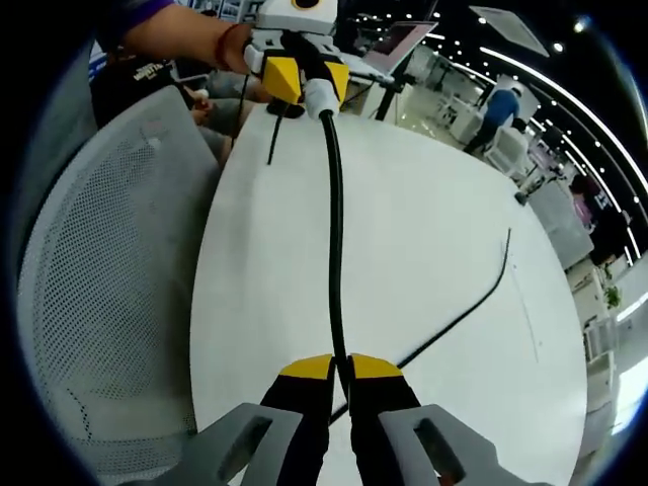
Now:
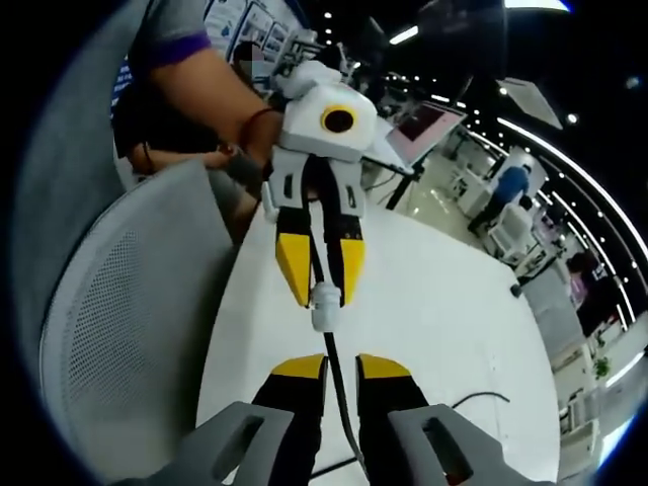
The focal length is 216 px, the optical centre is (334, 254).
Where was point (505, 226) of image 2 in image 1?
[501, 148]
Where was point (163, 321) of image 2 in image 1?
[149, 235]
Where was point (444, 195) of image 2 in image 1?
[434, 124]
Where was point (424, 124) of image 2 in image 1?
[398, 39]
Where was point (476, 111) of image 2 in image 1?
[456, 42]
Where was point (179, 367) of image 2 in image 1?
[171, 286]
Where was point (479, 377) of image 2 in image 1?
[501, 274]
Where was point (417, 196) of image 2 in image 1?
[407, 126]
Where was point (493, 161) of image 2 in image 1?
[481, 90]
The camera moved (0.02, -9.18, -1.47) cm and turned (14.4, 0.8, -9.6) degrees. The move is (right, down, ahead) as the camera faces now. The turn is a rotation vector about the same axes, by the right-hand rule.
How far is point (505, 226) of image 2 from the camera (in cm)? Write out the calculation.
In image 1: (501, 148)
Lens distortion: too large to triangulate
Estimated depth: about 210.7 cm
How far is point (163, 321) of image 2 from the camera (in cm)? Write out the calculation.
In image 1: (149, 235)
Lens distortion: too large to triangulate
Estimated depth: about 18.8 cm
